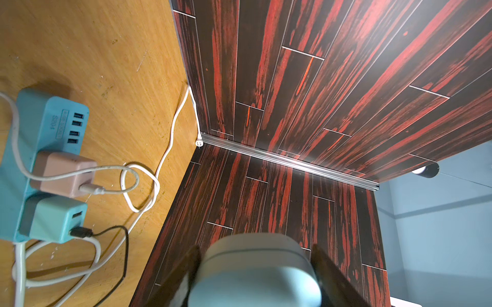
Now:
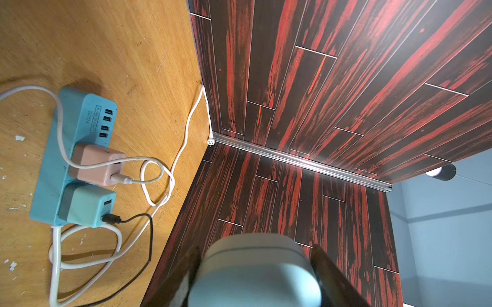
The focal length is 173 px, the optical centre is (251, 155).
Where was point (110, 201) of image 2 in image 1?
[80, 213]
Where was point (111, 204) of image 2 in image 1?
[82, 216]
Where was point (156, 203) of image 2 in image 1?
[139, 209]
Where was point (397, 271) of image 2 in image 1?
[384, 268]
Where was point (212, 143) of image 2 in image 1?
[201, 144]
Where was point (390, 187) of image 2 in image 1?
[378, 186]
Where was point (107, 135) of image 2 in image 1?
[77, 141]
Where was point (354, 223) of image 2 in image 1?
[343, 222]
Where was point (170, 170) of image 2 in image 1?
[154, 174]
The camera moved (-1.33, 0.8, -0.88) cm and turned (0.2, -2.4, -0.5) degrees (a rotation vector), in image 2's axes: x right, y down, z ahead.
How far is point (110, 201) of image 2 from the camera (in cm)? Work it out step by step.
In image 1: (80, 213)
Lens distortion: small
Without the rotation = (80, 213) rotated by (-0.2, 2.4, 0.5) degrees = (93, 210)
Shift in x = 93 - 110 = -17 px
Pixels from centre = 93 - 251 = -158 px
Depth = (focal length × move right - pixels from centre × move ahead) / shift = (173 × (-1.33) - (-158) × (-0.88)) / (-17) = (-230.09 - 139.04) / (-17) = -369.13 / (-17) = 21.7 cm
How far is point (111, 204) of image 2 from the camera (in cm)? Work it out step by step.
In image 1: (82, 216)
Lens distortion: small
Without the rotation = (82, 216) rotated by (-0.2, 2.4, 0.5) degrees = (95, 213)
Shift in x = 95 - 111 = -16 px
Pixels from centre = 95 - 251 = -156 px
Depth = (focal length × move right - pixels from centre × move ahead) / shift = (173 × (-1.33) - (-156) × (-0.88)) / (-16) = (-230.09 - 137.28) / (-16) = -367.37 / (-16) = 23.0 cm
